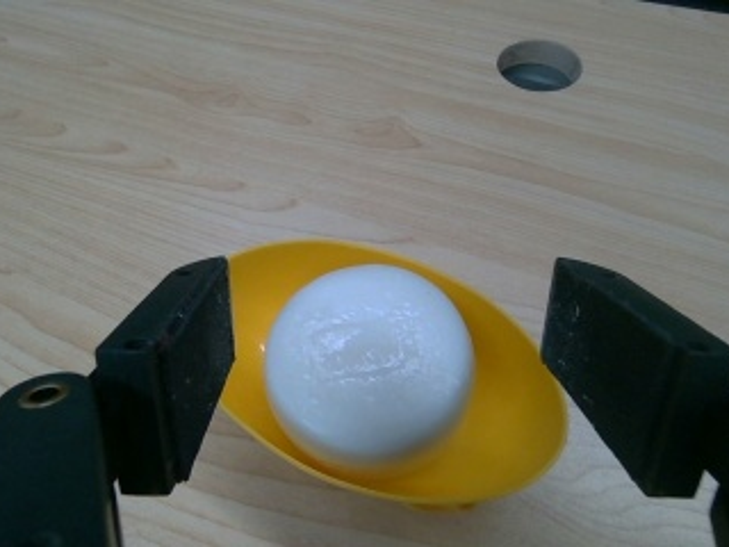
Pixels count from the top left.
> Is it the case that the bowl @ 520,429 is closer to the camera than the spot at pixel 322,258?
yes
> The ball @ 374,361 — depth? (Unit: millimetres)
147mm
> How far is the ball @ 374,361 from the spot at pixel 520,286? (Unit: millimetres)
109mm
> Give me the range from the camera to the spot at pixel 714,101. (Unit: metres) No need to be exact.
0.28m
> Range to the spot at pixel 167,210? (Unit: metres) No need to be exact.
0.26m
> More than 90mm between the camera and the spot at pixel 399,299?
yes
